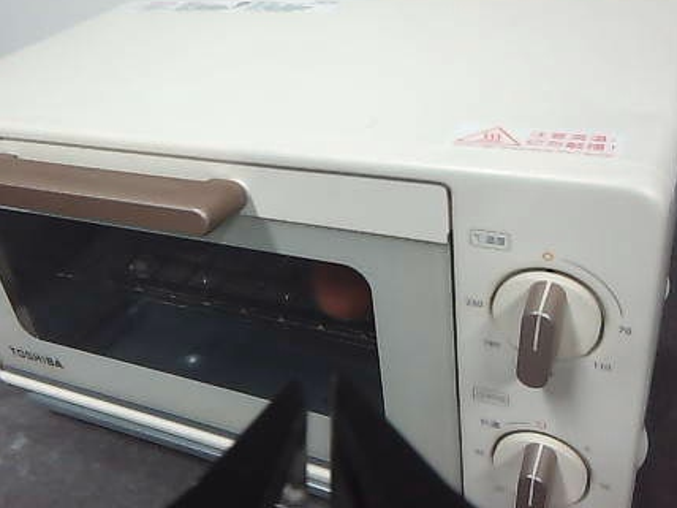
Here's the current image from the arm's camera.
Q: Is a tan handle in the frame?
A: Yes
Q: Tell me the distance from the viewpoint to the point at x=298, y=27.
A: 38.8 cm
